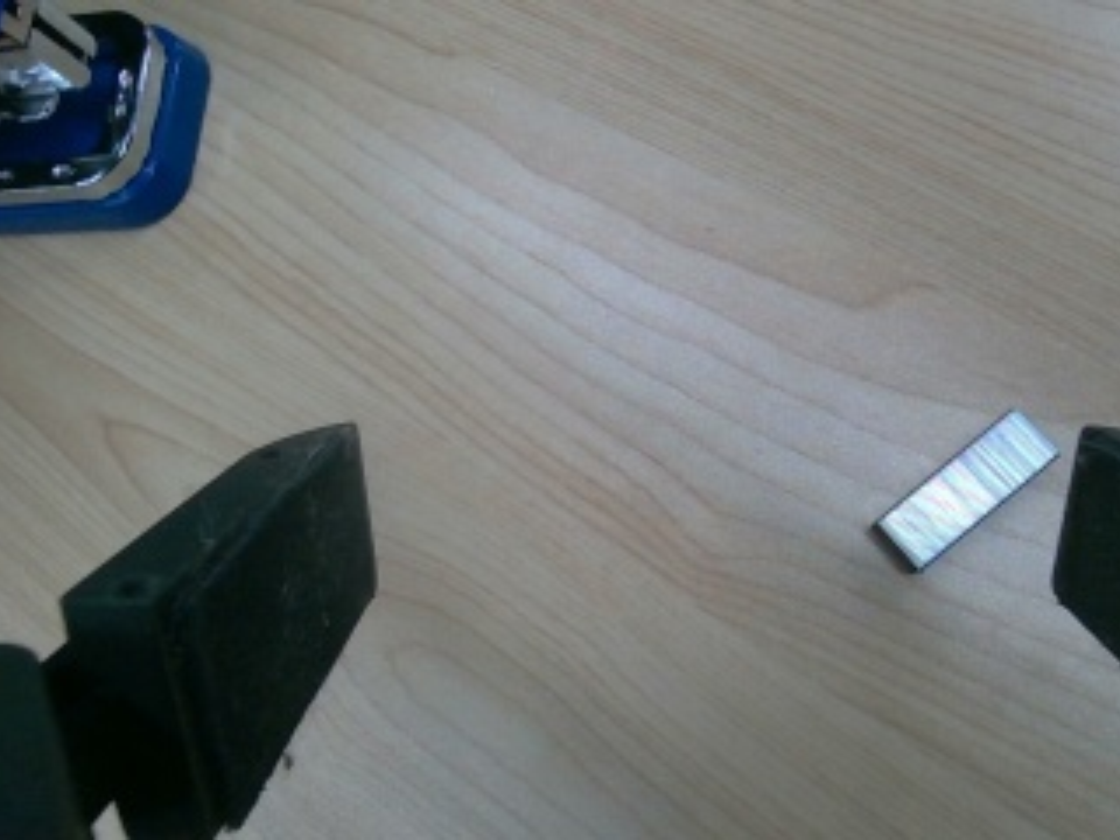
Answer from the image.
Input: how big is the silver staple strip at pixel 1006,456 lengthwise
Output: roughly 3.6 centimetres
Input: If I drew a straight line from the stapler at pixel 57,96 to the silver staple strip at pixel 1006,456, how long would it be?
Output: roughly 24.1 centimetres
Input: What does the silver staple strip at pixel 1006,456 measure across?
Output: roughly 1.2 centimetres
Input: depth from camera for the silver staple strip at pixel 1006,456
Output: roughly 14.8 centimetres
